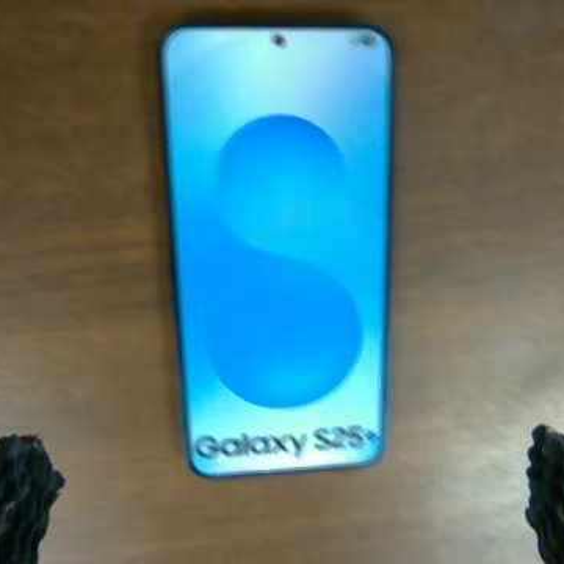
<question>In tool terms, how much left/right and up/down until the tool tip points at the phone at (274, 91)? (Unit: centimetres) Answer in JSON. Use signs: + is right and up.</question>
<answer>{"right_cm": -0.6, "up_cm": 5.6}</answer>
